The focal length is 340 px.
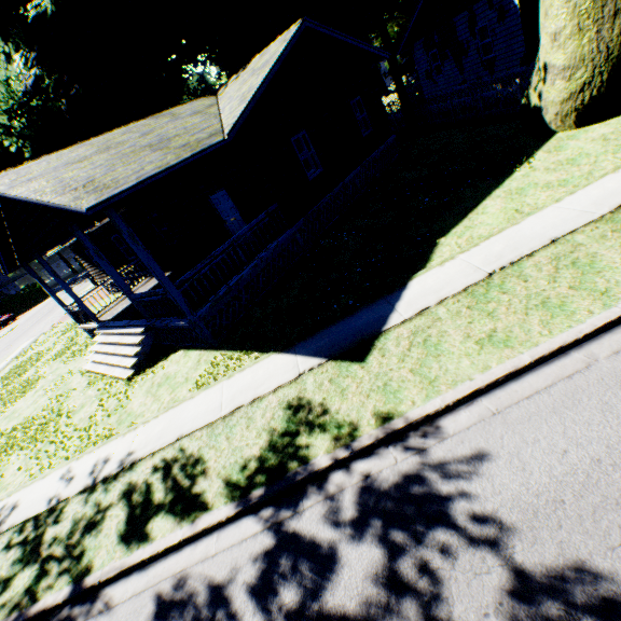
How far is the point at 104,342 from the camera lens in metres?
13.8

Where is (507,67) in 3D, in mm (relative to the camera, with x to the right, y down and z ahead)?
(9950, -12337, 17480)

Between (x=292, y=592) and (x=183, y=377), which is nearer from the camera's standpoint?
(x=292, y=592)

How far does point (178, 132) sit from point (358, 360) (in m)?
9.48

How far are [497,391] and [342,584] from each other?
9.54ft

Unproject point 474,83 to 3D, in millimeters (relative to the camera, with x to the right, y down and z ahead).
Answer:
(9499, -13164, 19954)

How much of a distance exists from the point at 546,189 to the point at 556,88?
437cm

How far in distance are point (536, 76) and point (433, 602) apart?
566 inches

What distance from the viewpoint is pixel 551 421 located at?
3970 millimetres

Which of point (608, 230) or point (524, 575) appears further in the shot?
point (608, 230)

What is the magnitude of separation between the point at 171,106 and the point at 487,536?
30786mm

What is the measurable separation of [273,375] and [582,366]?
494 cm

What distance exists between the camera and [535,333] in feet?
16.0

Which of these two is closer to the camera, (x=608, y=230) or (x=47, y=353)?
(x=608, y=230)

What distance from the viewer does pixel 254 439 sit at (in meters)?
5.75

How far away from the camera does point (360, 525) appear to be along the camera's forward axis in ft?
13.1

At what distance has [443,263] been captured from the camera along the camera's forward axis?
7.48m

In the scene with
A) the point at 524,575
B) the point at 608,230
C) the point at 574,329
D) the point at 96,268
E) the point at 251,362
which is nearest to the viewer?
the point at 524,575

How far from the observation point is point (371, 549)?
3.74 metres

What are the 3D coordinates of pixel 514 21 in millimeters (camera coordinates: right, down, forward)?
(9349, -13288, 15783)

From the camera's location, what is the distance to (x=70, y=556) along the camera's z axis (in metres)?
5.51

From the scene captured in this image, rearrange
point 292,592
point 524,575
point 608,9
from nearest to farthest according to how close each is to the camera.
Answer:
1. point 524,575
2. point 292,592
3. point 608,9

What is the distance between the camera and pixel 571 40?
9336 millimetres
